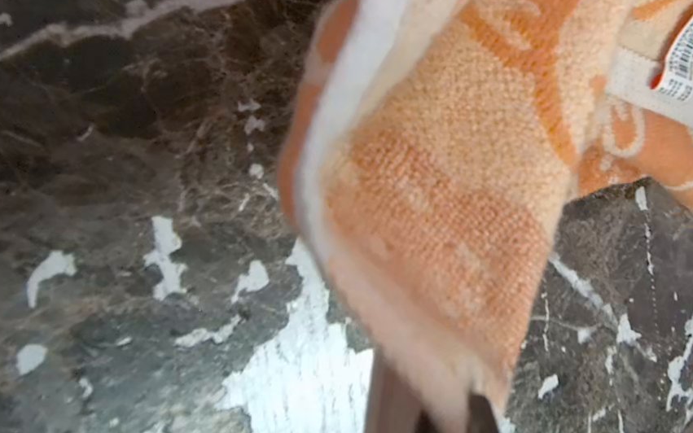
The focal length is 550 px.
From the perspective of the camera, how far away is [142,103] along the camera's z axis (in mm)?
147

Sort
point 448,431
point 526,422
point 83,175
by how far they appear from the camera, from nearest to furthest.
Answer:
point 448,431 < point 83,175 < point 526,422

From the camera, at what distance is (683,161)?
18.6cm

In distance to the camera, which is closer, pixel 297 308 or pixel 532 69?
pixel 532 69

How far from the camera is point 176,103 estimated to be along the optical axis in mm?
150

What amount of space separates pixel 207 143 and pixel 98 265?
3.7 centimetres

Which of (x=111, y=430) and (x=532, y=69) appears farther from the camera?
(x=111, y=430)

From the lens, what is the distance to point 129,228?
153 mm

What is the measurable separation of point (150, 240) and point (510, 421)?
0.148 m

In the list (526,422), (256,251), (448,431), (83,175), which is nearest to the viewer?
(448,431)

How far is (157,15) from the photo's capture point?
14.3cm

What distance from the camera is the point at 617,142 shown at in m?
0.178

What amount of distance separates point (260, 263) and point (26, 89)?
6.9cm

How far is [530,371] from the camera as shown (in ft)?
0.722

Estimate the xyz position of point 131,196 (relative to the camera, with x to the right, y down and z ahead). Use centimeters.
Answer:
(-5.2, -0.6, 15.1)

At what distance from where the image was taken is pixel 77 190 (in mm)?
147

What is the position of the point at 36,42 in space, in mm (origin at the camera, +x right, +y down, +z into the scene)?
(-69, -38, 136)

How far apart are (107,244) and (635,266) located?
0.206 meters

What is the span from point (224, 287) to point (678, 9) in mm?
154

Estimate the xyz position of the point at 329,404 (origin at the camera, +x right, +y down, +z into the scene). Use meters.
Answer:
(-0.003, 0.053, 0.187)

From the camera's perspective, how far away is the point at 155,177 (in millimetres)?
152

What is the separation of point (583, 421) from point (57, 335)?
0.652 feet
